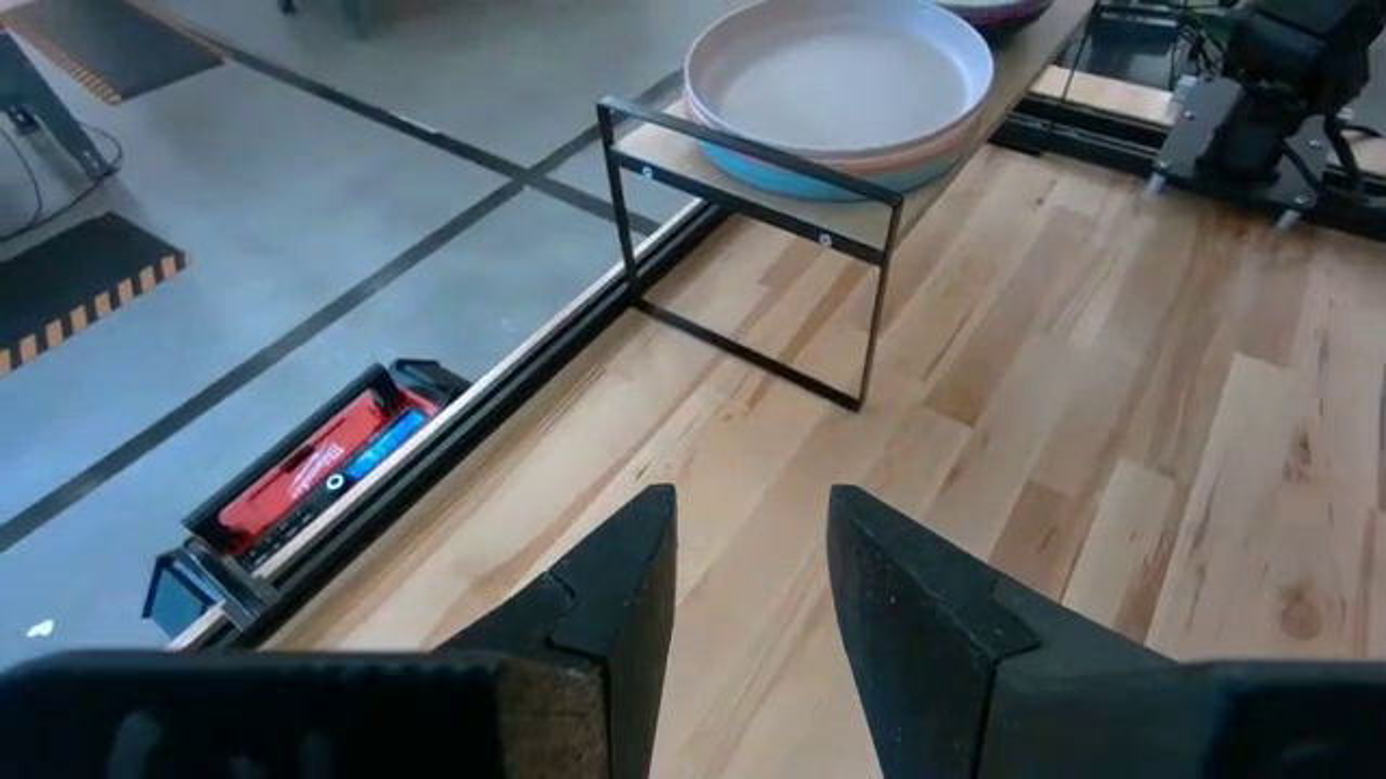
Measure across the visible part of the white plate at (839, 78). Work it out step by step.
Real size ≈ 18.2 cm
Opposite edges: (685, 78), (990, 78)
Size in the image = 990 - 685 = 305 px
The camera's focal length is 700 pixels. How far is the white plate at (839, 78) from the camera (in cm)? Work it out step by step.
Depth = focal length * real size / size in the image = 700 * 18.2 / 305 = 41.8 cm
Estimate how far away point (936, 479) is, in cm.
45.2
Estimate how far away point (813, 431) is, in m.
0.481
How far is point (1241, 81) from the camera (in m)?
0.583
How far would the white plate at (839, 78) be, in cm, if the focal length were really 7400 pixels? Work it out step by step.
Depth = focal length * real size / size in the image = 7400 * 18.2 / 305 = 441.6 cm
